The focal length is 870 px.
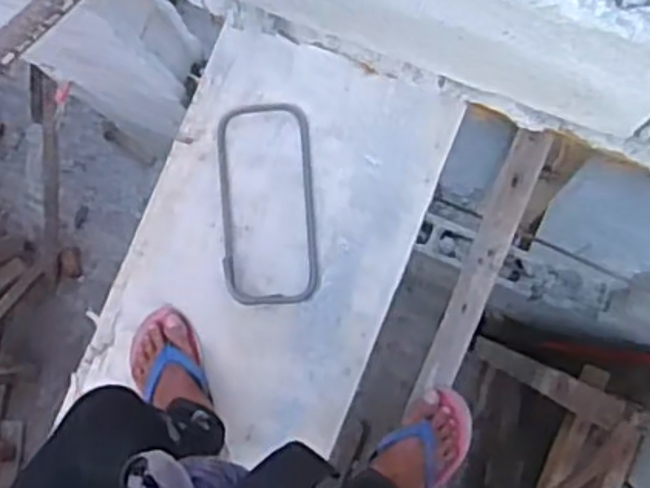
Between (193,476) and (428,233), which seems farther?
(428,233)

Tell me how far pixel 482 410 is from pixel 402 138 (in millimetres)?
1636

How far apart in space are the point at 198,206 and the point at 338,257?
231mm

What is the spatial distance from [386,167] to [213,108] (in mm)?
288

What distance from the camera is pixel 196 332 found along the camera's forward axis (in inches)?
51.26

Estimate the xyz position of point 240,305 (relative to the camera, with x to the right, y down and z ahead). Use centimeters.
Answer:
(-12.8, 9.2, 130.3)

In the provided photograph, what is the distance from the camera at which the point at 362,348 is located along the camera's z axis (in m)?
1.292

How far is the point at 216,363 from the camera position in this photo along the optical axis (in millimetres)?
1301

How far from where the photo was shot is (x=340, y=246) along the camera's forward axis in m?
1.304

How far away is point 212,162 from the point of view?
52.94 inches

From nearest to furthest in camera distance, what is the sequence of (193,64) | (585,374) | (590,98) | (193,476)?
(193,476), (590,98), (193,64), (585,374)

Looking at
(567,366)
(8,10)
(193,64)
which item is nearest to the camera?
(8,10)

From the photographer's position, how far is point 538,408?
2416 millimetres

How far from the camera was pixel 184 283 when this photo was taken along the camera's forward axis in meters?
1.316

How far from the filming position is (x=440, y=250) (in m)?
2.113

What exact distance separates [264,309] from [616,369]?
125.4cm

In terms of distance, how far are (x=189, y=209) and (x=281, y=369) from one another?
0.283 metres

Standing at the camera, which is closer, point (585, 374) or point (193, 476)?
point (193, 476)

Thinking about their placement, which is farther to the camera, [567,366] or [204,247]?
[567,366]

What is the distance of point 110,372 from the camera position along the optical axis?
4.284 feet

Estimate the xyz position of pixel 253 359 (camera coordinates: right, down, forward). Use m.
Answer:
(-0.107, 0.173, 1.303)

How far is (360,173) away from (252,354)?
1.048ft

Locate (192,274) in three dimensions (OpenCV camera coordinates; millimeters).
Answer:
(-202, 46, 1314)
